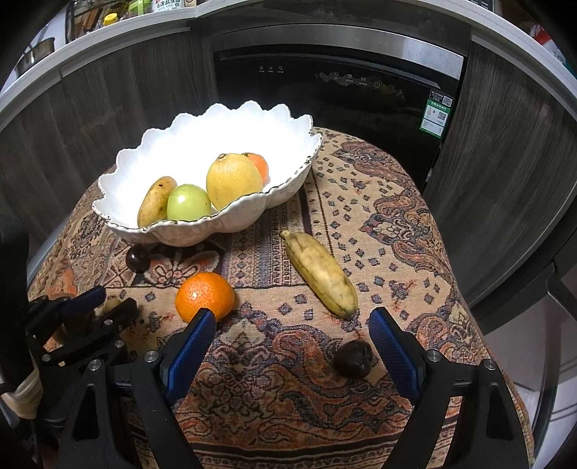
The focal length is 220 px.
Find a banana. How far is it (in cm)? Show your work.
Location: (319, 269)
Edge pixels: (306, 282), (334, 259)
Size in pixels = √((334 - 306)² + (282 - 259)²) = 36 px
True size ≈ 2.9 cm
Distance from the camera = focal length · true size / size in pixels = 220 · 2.9 / 36 = 17.7 cm
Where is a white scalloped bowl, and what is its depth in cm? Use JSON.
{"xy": [183, 150], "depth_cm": 30.3}
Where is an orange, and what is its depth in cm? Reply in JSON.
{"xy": [209, 290], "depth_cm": 14.2}
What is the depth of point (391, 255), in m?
0.204
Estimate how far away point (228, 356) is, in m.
0.151
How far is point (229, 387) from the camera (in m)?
0.135
